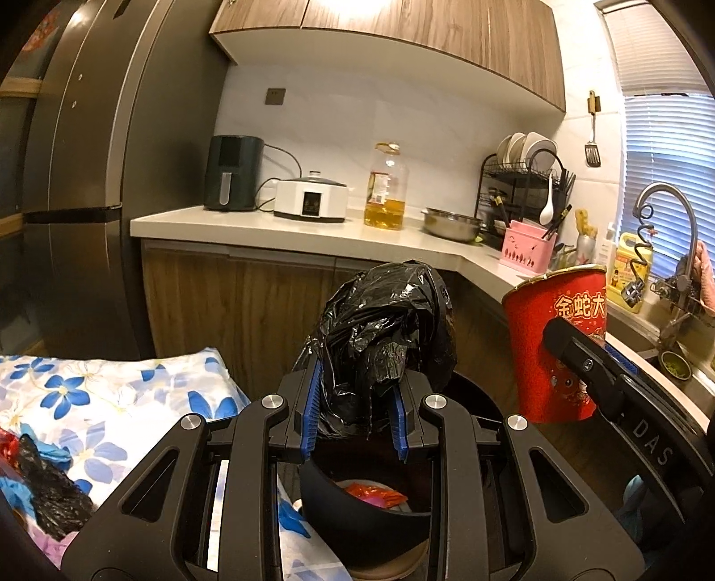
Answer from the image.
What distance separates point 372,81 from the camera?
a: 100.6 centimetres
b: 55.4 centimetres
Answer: a
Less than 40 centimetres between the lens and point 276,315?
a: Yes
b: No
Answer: b
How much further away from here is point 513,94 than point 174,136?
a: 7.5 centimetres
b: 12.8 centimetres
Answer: b
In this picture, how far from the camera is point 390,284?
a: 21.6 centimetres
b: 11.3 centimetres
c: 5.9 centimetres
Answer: b
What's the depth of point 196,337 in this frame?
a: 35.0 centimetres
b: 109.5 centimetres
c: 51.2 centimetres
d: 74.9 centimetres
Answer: d
